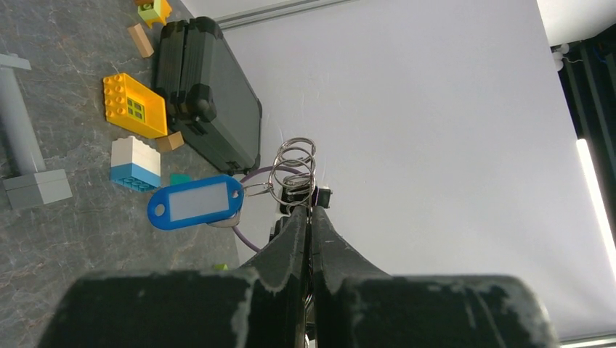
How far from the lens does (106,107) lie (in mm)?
421

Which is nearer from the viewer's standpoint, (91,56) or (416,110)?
(91,56)

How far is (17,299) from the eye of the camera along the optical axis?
27.0cm

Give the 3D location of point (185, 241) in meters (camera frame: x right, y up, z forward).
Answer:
(-0.232, -0.122, 0.569)

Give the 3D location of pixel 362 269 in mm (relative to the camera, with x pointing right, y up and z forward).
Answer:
(12, -23, 78)

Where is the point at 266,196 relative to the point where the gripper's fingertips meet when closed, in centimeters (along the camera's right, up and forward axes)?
(-12.5, -4.2, 71.6)

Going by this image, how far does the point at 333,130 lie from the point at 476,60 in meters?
0.43

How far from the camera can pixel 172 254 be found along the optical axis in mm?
518

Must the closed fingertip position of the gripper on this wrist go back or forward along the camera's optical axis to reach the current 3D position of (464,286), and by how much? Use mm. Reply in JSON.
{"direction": "back", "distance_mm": 116}

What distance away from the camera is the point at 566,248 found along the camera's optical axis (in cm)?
78.9

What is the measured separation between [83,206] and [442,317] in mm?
429

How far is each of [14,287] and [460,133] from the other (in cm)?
88.8

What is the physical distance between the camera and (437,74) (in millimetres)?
855

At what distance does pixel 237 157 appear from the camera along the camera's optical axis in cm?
72.3

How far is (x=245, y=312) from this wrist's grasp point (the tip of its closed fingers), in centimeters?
11.7

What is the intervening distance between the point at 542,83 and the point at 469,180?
1.075ft

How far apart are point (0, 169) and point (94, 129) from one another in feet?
0.43

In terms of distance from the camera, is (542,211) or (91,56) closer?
(91,56)

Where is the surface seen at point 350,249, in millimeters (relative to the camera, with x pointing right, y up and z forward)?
(11, -23, 96)

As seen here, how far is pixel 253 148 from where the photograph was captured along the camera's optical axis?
78.1 cm

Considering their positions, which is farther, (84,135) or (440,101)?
(440,101)

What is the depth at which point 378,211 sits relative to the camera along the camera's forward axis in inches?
33.02

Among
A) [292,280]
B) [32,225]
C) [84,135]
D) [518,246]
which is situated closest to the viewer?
[292,280]

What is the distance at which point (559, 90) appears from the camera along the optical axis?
823 mm

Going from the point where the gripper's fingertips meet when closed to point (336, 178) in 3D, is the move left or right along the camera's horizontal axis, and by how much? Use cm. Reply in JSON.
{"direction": "right", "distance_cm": 6.6}

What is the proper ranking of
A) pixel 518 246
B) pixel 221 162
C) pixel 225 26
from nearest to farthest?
pixel 221 162 < pixel 518 246 < pixel 225 26

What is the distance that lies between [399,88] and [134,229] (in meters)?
0.72
